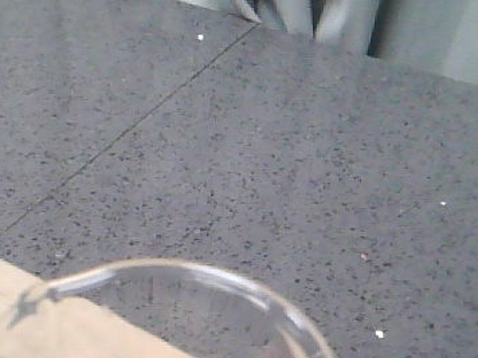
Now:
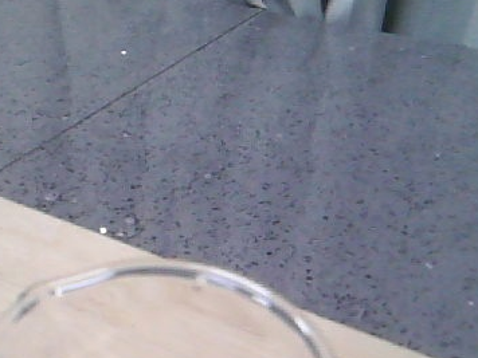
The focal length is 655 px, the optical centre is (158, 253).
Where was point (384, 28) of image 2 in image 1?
[370, 52]
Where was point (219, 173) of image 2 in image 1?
[208, 229]
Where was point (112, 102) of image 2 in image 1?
[113, 143]
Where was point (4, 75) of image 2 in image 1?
[14, 107]
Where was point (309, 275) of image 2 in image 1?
hidden
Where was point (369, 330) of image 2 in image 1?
out of view
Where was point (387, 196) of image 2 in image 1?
[352, 257]
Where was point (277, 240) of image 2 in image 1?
hidden
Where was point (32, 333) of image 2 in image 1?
moved
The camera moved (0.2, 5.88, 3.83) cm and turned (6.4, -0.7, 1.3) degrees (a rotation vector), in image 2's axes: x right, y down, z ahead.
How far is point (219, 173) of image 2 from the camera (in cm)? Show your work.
Match in image 1: (208, 229)
Lens distortion: small
With the camera's turn undone = (208, 229) rotated by (-6.4, 0.7, -1.3) degrees = (216, 301)
Shift in y = 301 - 173 = 128 px
Pixels from centre = 301 - 253 = 48 px
Depth = (focal length · move down - pixels from centre · move ahead) / shift = (655 · 5.88 - 48 · 3.83) / 128 = (3851.4 - 183.84) / 128 = 3667.56 / 128 = 28.7 cm
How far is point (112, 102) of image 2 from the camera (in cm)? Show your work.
Match in image 1: (113, 143)
Lens distortion: small
With the camera's turn undone = (113, 143) rotated by (-6.4, 0.7, -1.3) degrees = (120, 218)
Shift in y = 218 - 102 = 116 px
Pixels from centre = 218 - 253 = -35 px
Depth = (focal length · move down - pixels from centre · move ahead) / shift = (655 · 5.88 - (-35) · 3.83) / 116 = (3851.4 - (-134.05)) / 116 = 3985.45 / 116 = 34.4 cm
